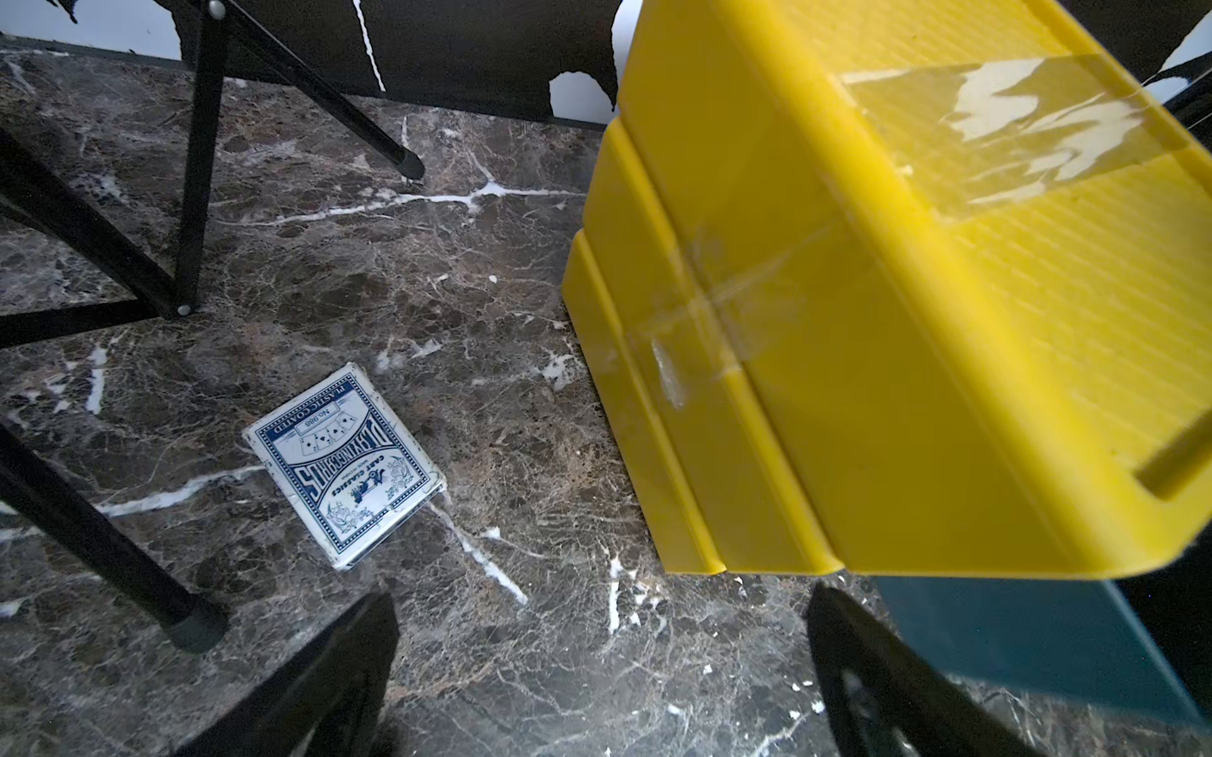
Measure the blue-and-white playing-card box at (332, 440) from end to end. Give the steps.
Physical size ≈ 9.1 cm
Endpoints: (300, 394), (393, 528)
Size in pixels = sqrt((393 - 300)^2 + (528 - 394)^2) = 163 px
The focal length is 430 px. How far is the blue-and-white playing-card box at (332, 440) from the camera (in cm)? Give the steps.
Distance = focal length * physical size / size in pixels = 430 * 9.1 / 163 = 24.0 cm
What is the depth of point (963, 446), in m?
0.101
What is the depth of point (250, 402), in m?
0.256
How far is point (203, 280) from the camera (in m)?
0.278
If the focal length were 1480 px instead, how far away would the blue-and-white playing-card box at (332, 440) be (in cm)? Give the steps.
Distance = focal length * physical size / size in pixels = 1480 * 9.1 / 163 = 82.6 cm
